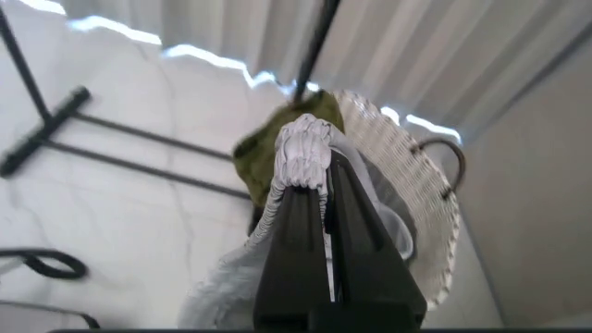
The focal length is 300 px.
which one is more distant the point at <166, 166> or the point at <28, 30>
=> point at <28, 30>
From the camera's point of view, is the point at <506, 143> or the point at <433, 288> farther away?
=> point at <506, 143>
Please tell me whether the point at <474, 299> or the point at <138, 60> is farther from the camera.
=> point at <138, 60>
